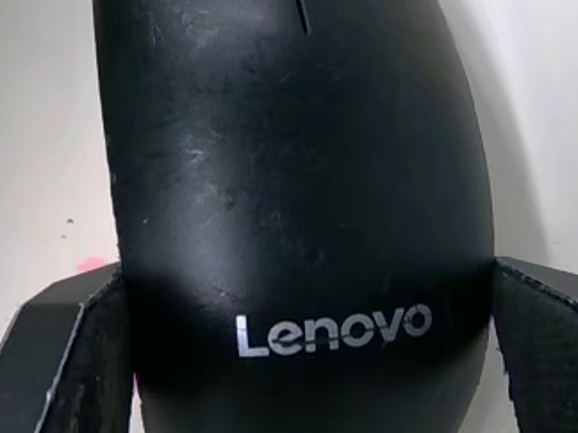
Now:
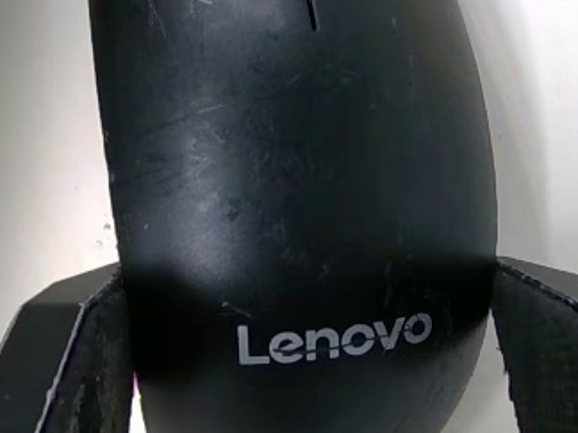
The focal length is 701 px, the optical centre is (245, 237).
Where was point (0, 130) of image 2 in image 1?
out of view
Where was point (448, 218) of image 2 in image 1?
on the gripper
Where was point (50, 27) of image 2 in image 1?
[30, 55]
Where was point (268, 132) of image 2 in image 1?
moved
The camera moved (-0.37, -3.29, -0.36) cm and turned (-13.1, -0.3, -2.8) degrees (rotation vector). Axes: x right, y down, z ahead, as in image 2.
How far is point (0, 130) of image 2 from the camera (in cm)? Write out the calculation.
Match in image 1: out of view, so can't triangulate
Depth ≈ 14.1 cm
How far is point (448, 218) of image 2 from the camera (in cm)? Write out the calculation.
Match in image 1: it moves with the camera, so can't triangulate
Depth ≈ 10.2 cm
